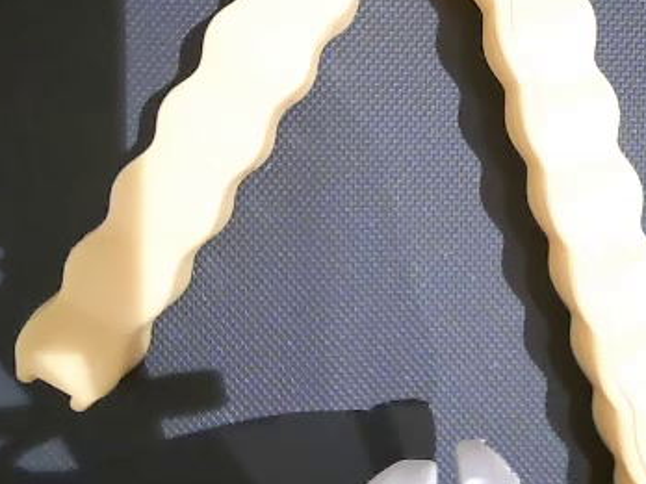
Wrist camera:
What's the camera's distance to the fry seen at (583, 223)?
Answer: I'd estimate 4.3 in.
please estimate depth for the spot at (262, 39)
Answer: Close to 4.1 in.
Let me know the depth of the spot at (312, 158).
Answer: Approximately 4.8 in.
